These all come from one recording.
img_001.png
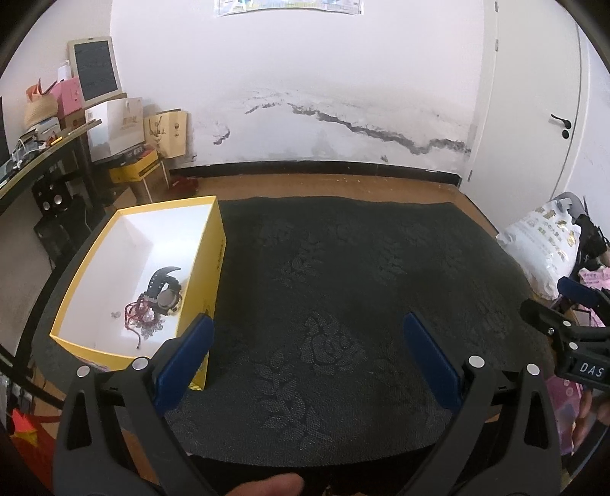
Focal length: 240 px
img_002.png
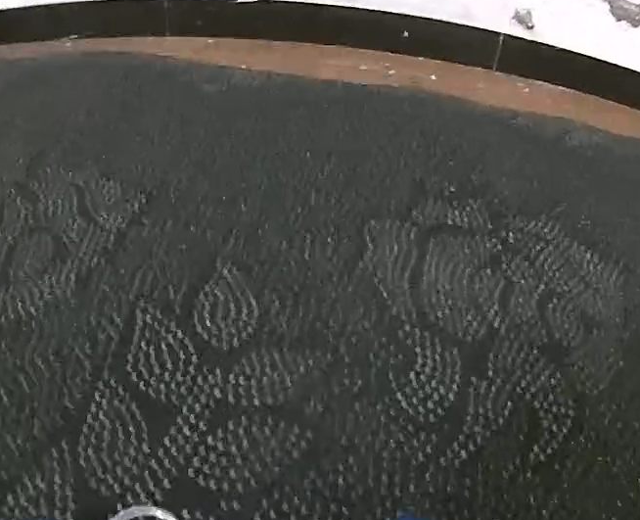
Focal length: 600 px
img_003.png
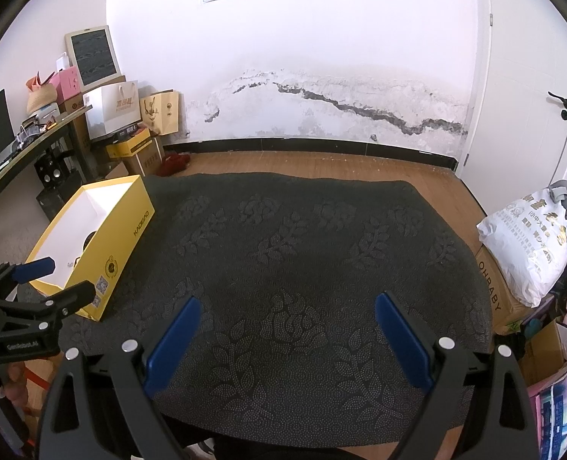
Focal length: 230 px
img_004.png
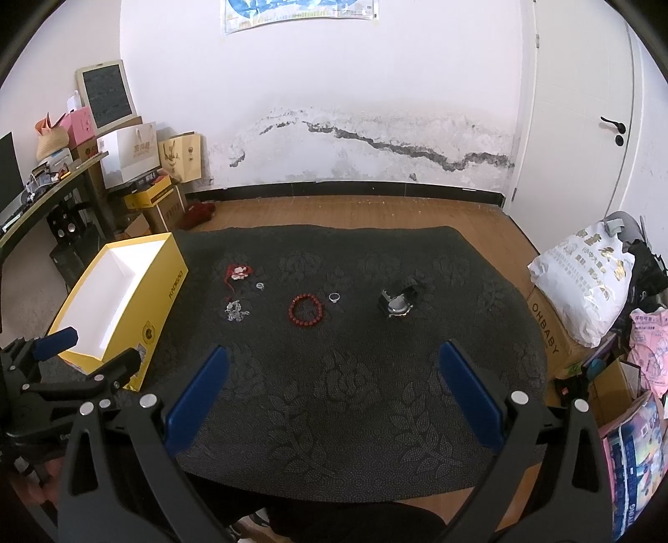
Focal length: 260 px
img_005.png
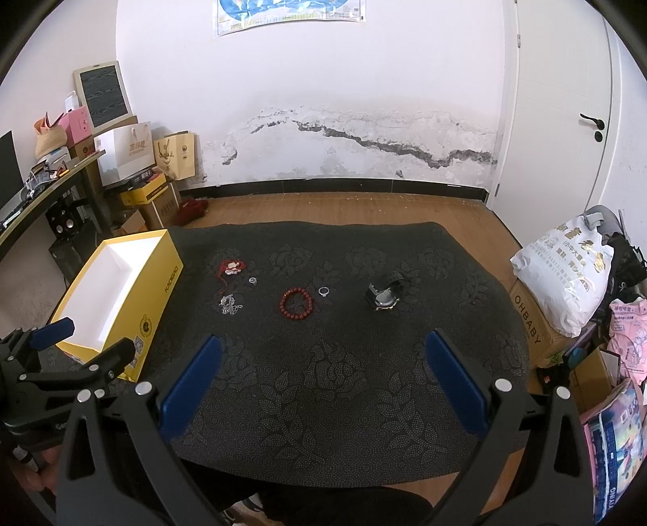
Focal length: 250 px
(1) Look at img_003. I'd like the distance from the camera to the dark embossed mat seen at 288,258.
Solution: I'd say 0.40 m.
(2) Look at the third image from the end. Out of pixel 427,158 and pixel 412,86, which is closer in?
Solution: Pixel 412,86 is in front.
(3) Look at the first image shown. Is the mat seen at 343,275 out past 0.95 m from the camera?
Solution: Nope.
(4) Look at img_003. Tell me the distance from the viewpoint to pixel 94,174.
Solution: It's roughly 1.18 m from the lens.
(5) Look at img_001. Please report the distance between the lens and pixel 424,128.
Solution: It's roughly 1.47 m from the lens.
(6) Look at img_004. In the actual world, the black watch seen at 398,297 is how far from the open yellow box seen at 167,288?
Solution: ~0.43 m
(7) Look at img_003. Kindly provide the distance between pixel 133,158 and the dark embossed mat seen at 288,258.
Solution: Estimated: 1.45 m.
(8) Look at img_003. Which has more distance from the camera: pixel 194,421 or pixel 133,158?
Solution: Pixel 133,158 is further away.
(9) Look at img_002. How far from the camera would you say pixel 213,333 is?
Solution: The camera is 0.15 m from pixel 213,333.
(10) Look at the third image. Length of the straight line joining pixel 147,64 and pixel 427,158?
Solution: Estimated: 2.37 m.
